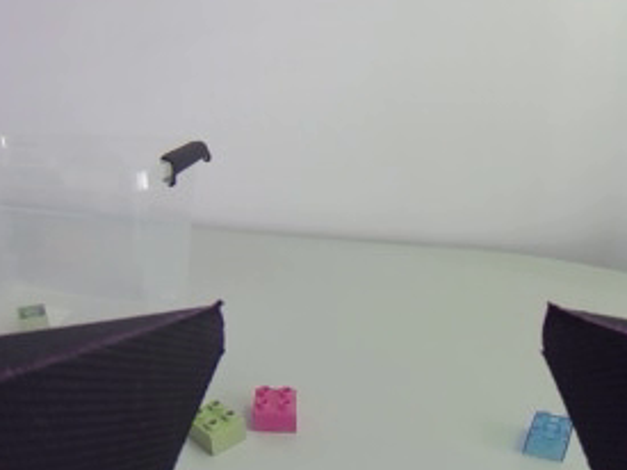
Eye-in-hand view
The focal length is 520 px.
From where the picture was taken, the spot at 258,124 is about 792 mm away.
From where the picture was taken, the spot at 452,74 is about 731 mm away.
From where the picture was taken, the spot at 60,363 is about 57 mm away.
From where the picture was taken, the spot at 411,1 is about 707 mm away.
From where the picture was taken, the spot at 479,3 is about 693 mm away.
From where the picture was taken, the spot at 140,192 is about 364 mm away.
